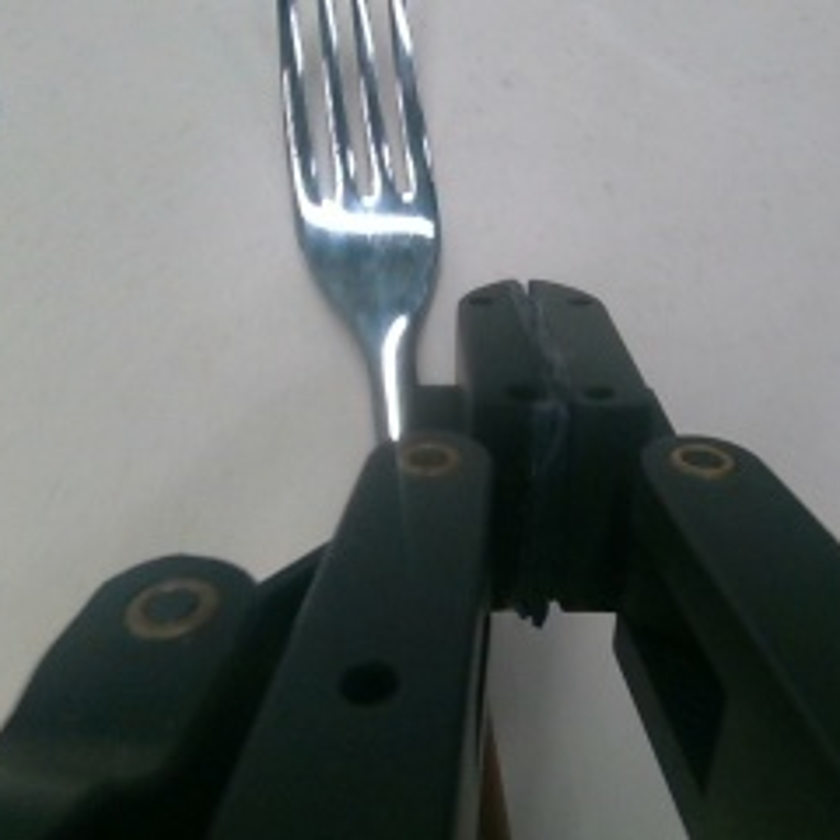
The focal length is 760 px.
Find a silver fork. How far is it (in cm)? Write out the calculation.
Position in the image: (365, 218)
Opposite edges: (297, 225), (436, 208)
Span in pixels = √((436 - 297)² + (225 - 208)²) = 140 px
Physical span ≈ 2.4 cm
Depth = focal length · physical span / span in pixels = 760 · 2.4 / 140 = 13.0 cm
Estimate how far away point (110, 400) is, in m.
0.119
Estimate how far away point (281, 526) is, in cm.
12.0
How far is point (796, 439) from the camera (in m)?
0.135
